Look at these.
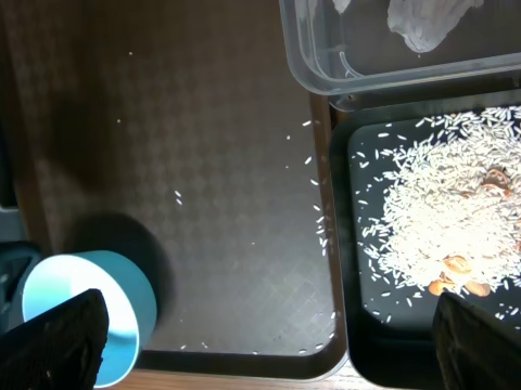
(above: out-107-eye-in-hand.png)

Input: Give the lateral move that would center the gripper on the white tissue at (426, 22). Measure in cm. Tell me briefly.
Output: About 9.9cm right, I think.
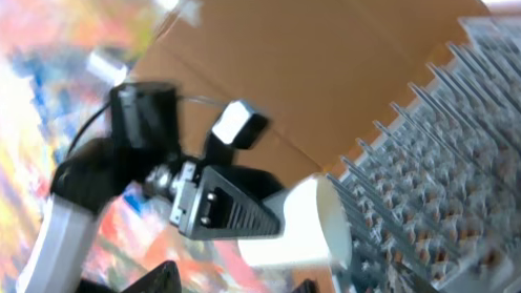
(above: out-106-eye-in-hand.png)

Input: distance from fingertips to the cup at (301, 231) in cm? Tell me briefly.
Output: Roughly 18.2cm.
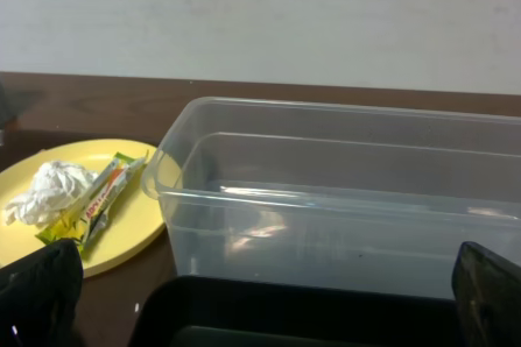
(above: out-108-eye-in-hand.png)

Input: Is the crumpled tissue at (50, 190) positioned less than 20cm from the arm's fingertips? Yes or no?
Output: No.
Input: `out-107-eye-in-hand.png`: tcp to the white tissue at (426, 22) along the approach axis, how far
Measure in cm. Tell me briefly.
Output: 16.9cm ahead.
